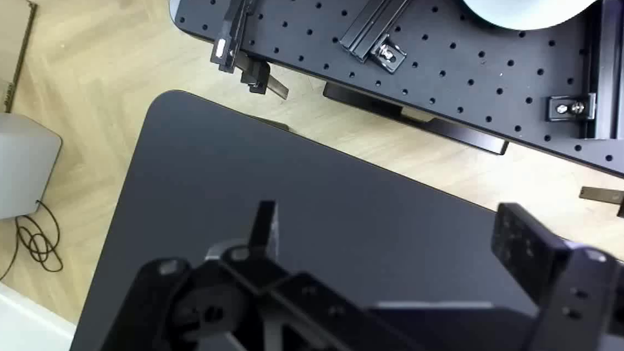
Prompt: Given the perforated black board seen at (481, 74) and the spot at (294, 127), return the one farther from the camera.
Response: spot at (294, 127)

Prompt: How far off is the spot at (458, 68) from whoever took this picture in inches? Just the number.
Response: 16.7

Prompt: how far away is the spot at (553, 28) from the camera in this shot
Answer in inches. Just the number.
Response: 15.9

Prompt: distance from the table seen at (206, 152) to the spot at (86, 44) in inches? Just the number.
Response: 49.9

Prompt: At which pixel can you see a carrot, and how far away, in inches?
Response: not in view

